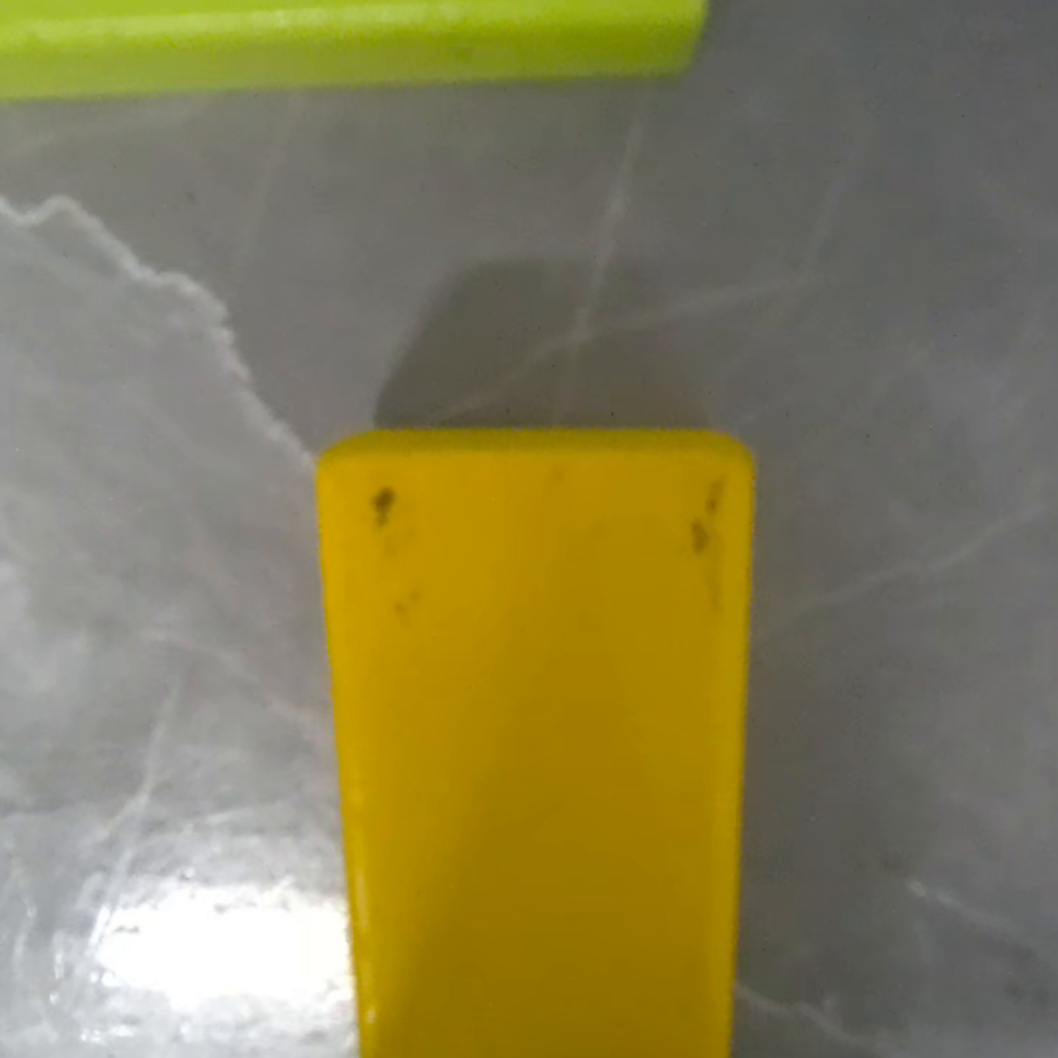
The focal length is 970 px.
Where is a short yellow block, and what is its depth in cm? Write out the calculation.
Pixel: (541, 827)
Edge pixels: (352, 969), (733, 969)
Size in the image = 733 - 352 = 381 px
True size ≈ 2.8 cm
Distance from the camera = focal length · true size / size in the image = 970 · 2.8 / 381 = 7.1 cm
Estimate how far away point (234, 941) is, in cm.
9.3
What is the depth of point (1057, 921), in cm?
8.7
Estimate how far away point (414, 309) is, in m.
0.076
